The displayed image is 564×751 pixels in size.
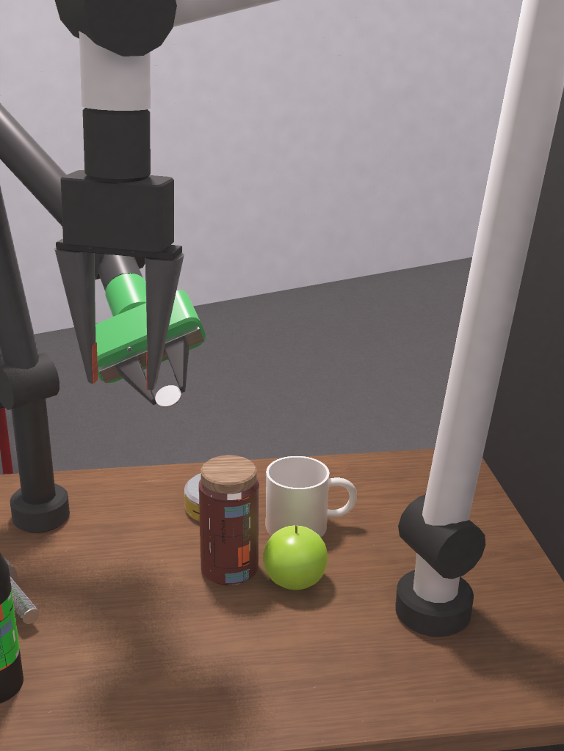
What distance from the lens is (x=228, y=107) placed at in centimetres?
372.2

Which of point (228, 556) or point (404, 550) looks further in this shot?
point (404, 550)

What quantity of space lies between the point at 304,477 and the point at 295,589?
0.18 metres

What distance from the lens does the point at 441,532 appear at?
38.50 inches

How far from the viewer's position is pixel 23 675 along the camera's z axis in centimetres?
96.0

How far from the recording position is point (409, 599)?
3.378 feet

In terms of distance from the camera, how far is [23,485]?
117.4 centimetres

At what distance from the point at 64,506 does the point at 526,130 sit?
72.0cm

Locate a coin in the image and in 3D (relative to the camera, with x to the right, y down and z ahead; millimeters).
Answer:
[168,396], at (-105, 19, 878)

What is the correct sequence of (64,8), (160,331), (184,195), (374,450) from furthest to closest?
(184,195) > (374,450) > (160,331) > (64,8)

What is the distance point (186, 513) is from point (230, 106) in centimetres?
278.7

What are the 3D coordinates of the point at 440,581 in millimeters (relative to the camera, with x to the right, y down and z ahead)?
(170, 221, 1013)

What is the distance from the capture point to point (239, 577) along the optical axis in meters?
1.09

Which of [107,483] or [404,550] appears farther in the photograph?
[107,483]

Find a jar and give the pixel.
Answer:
(229, 519)

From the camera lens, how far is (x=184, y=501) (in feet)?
4.04

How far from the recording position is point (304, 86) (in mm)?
3845

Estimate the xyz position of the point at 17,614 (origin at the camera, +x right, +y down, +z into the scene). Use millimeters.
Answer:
(-286, 260, 1025)

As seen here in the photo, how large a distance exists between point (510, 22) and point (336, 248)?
4.157ft
